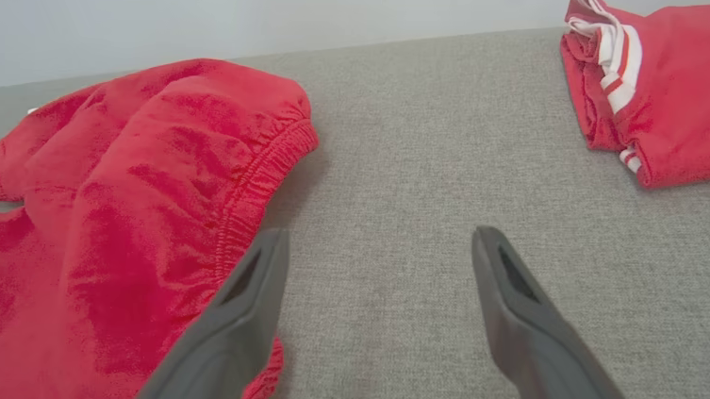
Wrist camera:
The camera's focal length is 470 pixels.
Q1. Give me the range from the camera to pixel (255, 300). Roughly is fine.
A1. 9 centimeters

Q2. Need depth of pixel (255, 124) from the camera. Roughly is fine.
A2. 22 centimeters

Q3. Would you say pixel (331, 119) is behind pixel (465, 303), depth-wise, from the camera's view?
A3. yes

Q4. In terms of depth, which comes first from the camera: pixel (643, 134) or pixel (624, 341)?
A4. pixel (624, 341)

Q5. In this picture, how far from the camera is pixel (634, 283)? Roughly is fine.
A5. 17 centimeters

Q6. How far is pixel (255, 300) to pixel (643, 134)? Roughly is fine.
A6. 19 centimeters

